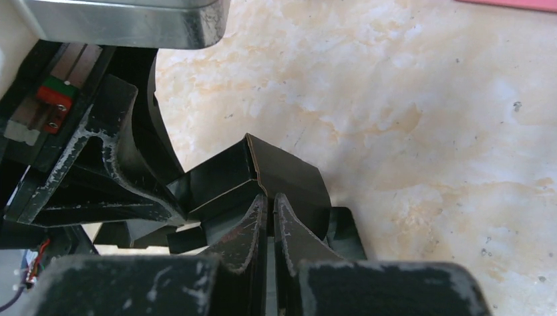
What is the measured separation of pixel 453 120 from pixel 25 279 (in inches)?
23.78

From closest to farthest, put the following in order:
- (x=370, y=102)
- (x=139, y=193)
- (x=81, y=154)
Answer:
1. (x=81, y=154)
2. (x=139, y=193)
3. (x=370, y=102)

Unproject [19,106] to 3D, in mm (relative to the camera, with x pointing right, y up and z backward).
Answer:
(-67, 13, -74)

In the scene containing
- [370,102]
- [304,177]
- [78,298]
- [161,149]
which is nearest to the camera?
[78,298]

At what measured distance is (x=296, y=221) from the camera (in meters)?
0.105

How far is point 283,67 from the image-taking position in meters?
0.263

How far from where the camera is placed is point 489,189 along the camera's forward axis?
0.521 ft

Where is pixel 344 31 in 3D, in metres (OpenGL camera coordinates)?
(0.054, 0.103, -0.235)

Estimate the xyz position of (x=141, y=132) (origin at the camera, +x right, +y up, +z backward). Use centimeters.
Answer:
(-7.1, 1.3, -14.9)

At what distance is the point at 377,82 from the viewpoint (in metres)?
0.210

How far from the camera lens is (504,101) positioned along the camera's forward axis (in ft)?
0.537

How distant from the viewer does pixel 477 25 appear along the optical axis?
0.593 feet

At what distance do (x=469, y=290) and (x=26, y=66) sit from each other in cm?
10.3

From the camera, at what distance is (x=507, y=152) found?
0.517 feet

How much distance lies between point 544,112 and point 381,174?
91mm

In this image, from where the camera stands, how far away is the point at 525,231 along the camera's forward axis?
0.146m

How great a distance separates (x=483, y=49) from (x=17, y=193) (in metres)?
0.248

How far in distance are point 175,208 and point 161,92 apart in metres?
0.247

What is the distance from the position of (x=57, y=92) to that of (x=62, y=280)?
0.066 metres

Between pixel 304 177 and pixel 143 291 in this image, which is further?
pixel 304 177

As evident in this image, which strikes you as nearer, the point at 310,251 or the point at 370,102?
the point at 310,251

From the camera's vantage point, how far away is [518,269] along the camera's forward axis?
0.474 ft

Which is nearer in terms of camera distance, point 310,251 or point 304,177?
point 310,251
